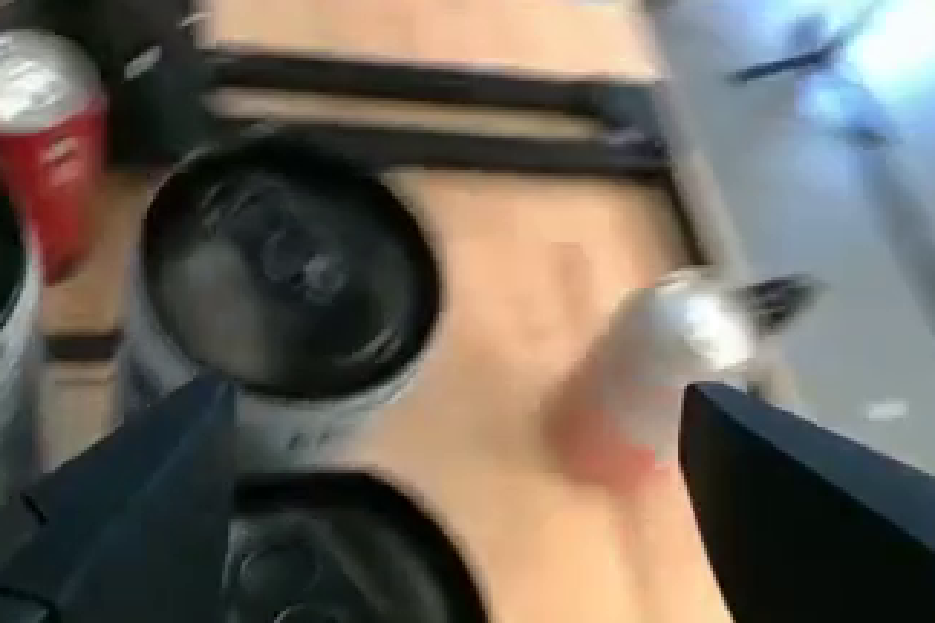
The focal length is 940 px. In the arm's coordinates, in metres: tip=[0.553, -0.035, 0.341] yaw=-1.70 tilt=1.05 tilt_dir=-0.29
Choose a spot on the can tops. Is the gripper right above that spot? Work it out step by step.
Can tops: at (287, 269)
Spot straight below the gripper: (395, 537)
Gap right in the picture ~ -0.021 m
Gap up in the picture ~ 0.044 m
Picture right, in the arm's axes = (cos(yaw), sin(yaw)) = (cos(-1.70), sin(-1.70)) = (-0.129, -0.992)
Picture up, in the arm's axes = (-sin(yaw), cos(yaw)) = (0.992, -0.129)
Move = gap right * picture right + gap up * picture up = -0.021 * (-0.129, -0.992) + 0.044 * (0.992, -0.129) = (0.046, 0.015) m
Target = tip + move = (0.553, -0.035) + (0.046, 0.015) = (0.599, -0.020) m
Length of the move = sqrt(0.046**2 + 0.015**2) = 0.048 m
Lined up (within 0.02 m)? 0.048 >= 0.02, so no
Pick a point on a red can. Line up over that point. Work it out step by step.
Red can: at (33, 125)
Spot straight below the gripper: (395, 537)
Gap right in the picture ~ -0.109 m
Gap up in the picture ~ 0.224 m
Picture right, in the arm's axes = (cos(yaw), sin(yaw)) = (cos(-1.70), sin(-1.70)) = (-0.129, -0.992)
Picture up, in the arm's axes = (-sin(yaw), cos(yaw)) = (0.992, -0.129)
Move = gap right * picture right + gap up * picture up = -0.109 * (-0.129, -0.992) + 0.224 * (0.992, -0.129) = (0.236, 0.079) m
Target = tip + move = (0.553, -0.035) + (0.236, 0.079) = (0.789, 0.044) m
Length of the move = sqrt(0.236**2 + 0.079**2) = 0.249 m
Lined up to begin with (within 0.02 m)? 0.249 >= 0.02, so no
